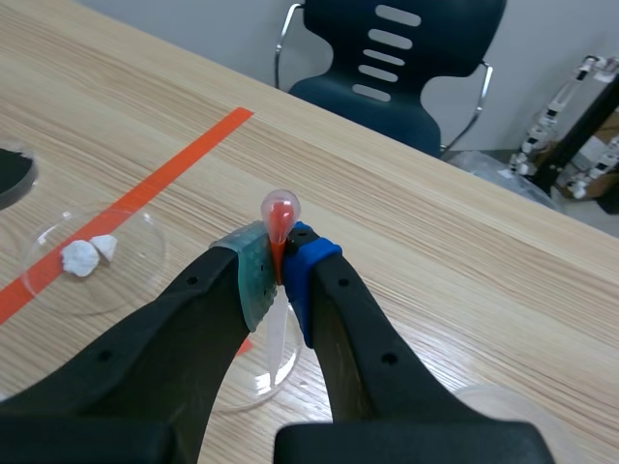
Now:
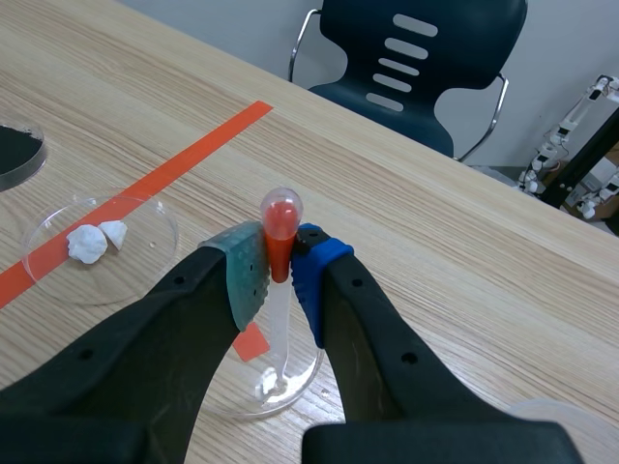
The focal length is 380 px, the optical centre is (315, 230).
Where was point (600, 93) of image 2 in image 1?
[586, 73]
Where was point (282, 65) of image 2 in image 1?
[267, 61]
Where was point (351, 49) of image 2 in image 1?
[336, 42]
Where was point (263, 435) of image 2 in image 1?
[247, 425]
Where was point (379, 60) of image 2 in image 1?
[364, 51]
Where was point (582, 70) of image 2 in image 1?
[569, 51]
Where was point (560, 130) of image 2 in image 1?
[549, 111]
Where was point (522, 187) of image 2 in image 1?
[513, 169]
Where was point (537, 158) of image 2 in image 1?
[527, 140]
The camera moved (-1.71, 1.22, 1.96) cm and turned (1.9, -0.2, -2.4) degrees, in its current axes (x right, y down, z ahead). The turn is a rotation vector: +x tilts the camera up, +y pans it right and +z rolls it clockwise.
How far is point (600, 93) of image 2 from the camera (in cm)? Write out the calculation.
In image 1: (586, 73)
Lens distortion: small
Without the rotation = (586, 73) rotated by (-1.9, 0.2, 2.4) degrees = (591, 99)
Parallax in x = 591 - 600 = -9 px, too small to triangulate
Depth by eye: about 126.7 cm
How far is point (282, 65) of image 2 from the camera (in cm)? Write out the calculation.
In image 1: (267, 61)
Lens distortion: small
Without the rotation = (267, 61) rotated by (-1.9, 0.2, 2.4) degrees = (276, 74)
Parallax in y = 74 - 65 = 9 px, too small to triangulate
Depth by eye: about 108.0 cm
